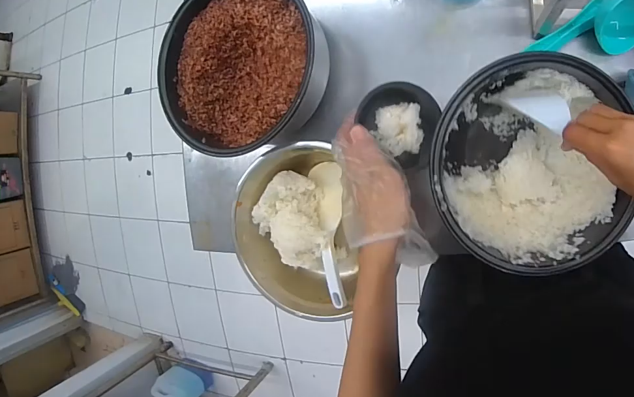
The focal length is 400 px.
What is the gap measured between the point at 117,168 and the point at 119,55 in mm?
553

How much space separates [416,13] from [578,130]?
12.06 inches

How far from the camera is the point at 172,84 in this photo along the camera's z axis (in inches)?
20.50

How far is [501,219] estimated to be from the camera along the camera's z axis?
1.490ft

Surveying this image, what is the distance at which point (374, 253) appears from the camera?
0.361 metres

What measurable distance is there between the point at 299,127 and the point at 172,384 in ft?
5.379

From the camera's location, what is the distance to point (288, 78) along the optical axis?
1.503 feet

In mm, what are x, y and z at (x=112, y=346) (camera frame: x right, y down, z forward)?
(-1381, 961, 2234)

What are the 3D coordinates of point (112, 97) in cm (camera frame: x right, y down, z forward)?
(-106.6, -45.6, 180.1)

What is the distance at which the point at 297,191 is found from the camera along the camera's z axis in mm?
535

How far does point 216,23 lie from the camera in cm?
48.8

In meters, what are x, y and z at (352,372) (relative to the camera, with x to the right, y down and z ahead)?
(0.027, 0.177, 0.381)

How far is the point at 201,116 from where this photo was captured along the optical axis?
535 mm

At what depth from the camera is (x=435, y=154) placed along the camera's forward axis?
1.277 ft

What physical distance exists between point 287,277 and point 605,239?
41.6 centimetres

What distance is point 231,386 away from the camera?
5.865 feet
